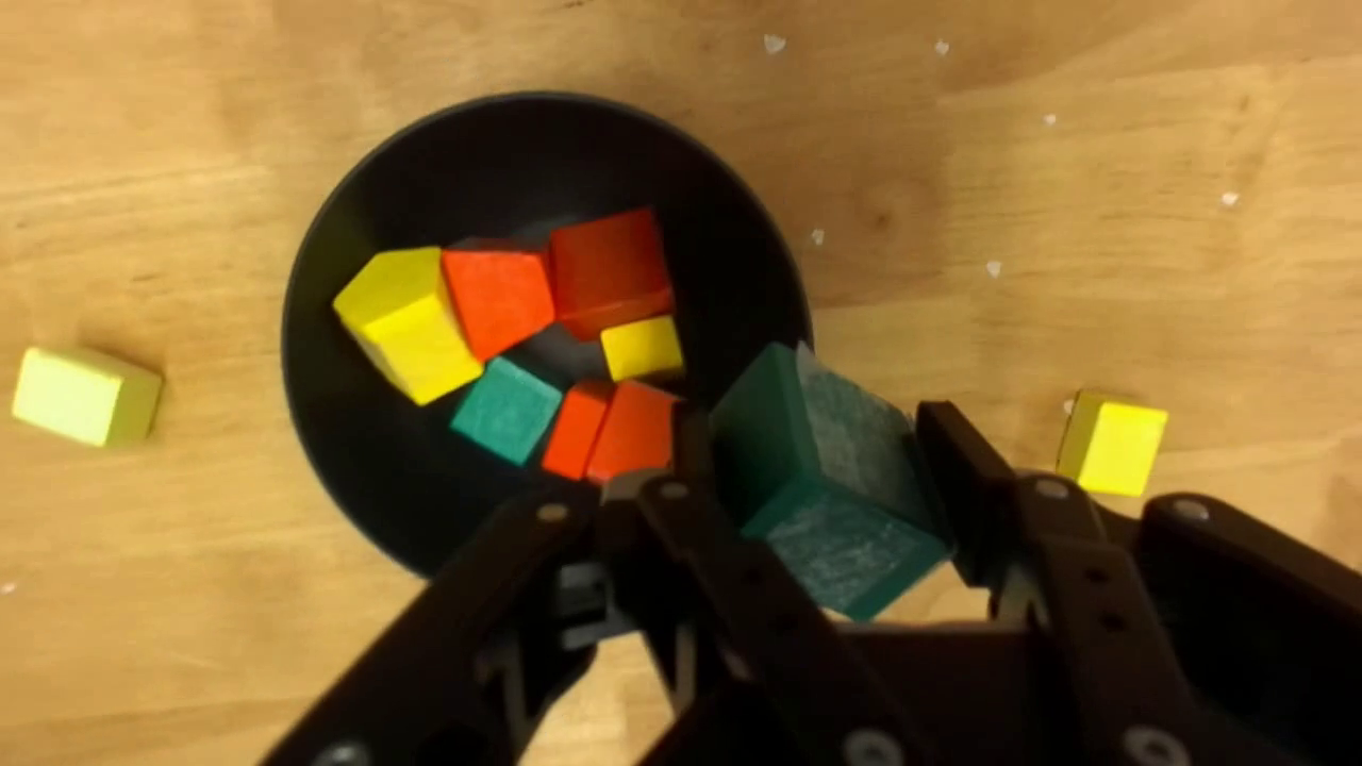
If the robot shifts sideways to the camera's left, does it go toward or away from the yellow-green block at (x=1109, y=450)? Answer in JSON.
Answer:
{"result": "away from"}
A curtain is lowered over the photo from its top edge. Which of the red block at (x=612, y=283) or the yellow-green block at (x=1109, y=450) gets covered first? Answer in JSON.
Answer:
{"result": "the red block"}
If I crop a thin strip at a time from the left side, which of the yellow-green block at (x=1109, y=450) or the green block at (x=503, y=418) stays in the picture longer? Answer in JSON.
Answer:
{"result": "the yellow-green block"}
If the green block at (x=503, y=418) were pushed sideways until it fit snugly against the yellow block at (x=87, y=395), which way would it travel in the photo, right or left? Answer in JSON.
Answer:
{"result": "left"}
